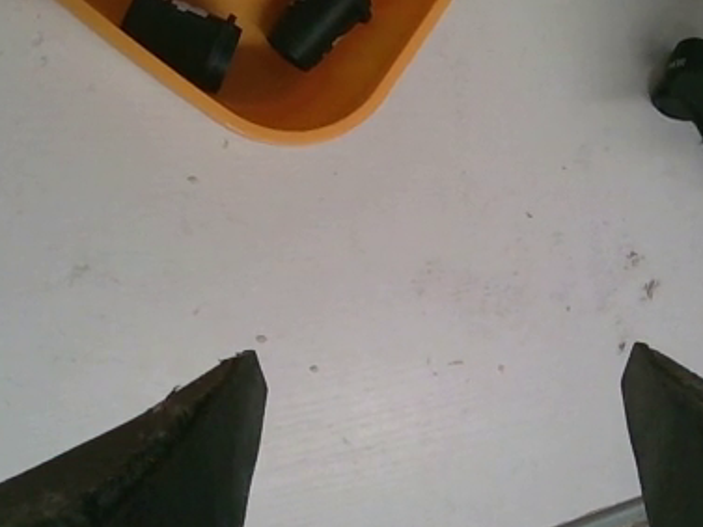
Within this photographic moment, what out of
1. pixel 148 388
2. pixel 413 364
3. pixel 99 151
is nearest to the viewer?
pixel 99 151

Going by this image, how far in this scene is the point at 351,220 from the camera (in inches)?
14.34

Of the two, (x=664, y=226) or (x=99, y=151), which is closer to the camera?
(x=99, y=151)

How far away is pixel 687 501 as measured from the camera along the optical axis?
0.355ft

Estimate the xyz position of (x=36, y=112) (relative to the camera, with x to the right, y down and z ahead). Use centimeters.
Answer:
(-12.7, -6.1, 30.0)

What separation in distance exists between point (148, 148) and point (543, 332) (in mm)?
244

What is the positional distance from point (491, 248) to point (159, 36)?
0.206 metres

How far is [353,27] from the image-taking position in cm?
32.2

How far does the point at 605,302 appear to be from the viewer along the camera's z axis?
0.441 metres

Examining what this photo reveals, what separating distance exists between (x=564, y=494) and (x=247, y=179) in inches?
10.95

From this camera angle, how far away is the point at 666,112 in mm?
432

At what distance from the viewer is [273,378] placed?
35.8cm

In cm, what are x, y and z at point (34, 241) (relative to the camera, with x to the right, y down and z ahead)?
(-13.0, -0.9, 30.6)

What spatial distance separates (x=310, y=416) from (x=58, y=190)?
15.9 cm

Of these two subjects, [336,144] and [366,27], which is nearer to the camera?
[366,27]

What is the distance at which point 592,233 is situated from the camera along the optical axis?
1.410ft

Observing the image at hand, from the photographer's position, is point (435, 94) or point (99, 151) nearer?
point (99, 151)

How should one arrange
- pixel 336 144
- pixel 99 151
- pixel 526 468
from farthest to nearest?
pixel 526 468 > pixel 336 144 > pixel 99 151

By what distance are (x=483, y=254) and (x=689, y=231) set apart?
16.2 centimetres

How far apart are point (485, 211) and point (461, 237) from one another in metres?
0.021

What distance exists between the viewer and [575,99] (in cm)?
41.1

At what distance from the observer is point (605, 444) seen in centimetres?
45.7

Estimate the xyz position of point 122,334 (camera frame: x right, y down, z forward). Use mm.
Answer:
(-100, 31, 326)
